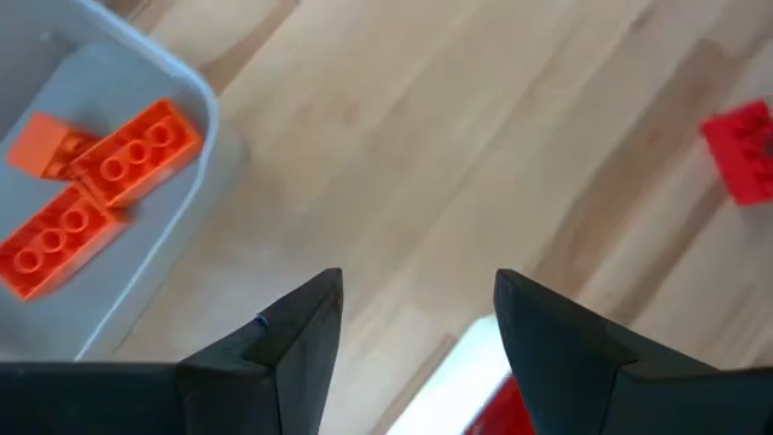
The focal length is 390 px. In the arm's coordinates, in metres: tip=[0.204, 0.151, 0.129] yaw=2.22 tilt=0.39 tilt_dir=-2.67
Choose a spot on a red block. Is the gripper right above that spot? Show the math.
Red block: at (63, 236)
Spot straight below the gripper: (389, 257)
Gap right in the image ≈ -0.184 m
Gap up in the image ≈ 0.014 m
Image right, in the arm's axes = (cos(yaw), sin(yaw)) = (cos(2.22), sin(2.22)) = (-0.605, 0.797)
Image up, in the arm's axes = (-sin(yaw), cos(yaw)) = (-0.797, -0.605)
Move = gap right × image right + gap up × image up = -0.184 × (-0.605, 0.797) + 0.014 × (-0.797, -0.605) = (0.100, -0.155) m
New position = tip + move = (0.204, 0.151) + (0.100, -0.155) = (0.304, -0.004) m
Length of the move = √(0.100² + (-0.155)²) = 0.184 m
Lined up (within 0.02 m)? 0.184 ≥ 0.02, so no
